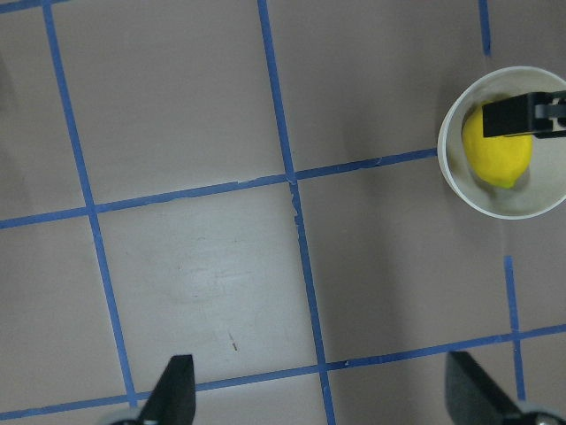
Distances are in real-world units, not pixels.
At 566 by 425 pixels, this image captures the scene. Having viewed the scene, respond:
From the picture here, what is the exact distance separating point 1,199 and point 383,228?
45.2 centimetres

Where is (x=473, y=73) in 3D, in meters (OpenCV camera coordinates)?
(0.215, -0.161, 0.468)

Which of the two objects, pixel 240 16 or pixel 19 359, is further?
pixel 19 359

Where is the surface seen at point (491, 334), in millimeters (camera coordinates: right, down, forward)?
(253, 147, 503)

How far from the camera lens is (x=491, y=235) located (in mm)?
491

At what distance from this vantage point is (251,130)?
0.473 meters

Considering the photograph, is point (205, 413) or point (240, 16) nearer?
point (240, 16)

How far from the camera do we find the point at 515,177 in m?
0.437

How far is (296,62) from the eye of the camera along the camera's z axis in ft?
1.523

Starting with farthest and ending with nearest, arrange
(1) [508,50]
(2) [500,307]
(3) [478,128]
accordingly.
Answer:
(2) [500,307] > (1) [508,50] > (3) [478,128]

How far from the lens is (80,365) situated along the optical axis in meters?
0.505

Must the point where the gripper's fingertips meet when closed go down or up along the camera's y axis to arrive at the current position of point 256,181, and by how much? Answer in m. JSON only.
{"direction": "up", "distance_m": 0.096}

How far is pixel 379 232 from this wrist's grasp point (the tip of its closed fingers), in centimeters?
34.4

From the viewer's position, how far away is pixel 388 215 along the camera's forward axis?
48.6 cm

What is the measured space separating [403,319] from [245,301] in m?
0.194

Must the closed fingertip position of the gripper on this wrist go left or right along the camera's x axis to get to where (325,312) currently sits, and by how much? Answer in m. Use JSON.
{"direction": "right", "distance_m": 0.037}

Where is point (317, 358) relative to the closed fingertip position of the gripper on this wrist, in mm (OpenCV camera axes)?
(28, 120, 345)

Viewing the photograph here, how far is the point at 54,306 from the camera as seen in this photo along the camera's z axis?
19.54 inches

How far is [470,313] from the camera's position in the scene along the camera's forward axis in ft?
1.640

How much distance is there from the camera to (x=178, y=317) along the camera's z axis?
1.636 feet

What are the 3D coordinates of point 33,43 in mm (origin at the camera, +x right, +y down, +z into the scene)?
(-285, -192, 461)

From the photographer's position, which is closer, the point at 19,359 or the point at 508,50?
the point at 508,50

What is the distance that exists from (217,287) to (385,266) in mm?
203

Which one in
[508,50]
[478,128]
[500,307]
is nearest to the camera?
[478,128]

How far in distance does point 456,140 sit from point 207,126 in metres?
0.288

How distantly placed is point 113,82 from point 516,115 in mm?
415

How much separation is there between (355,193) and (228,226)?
15.5 centimetres
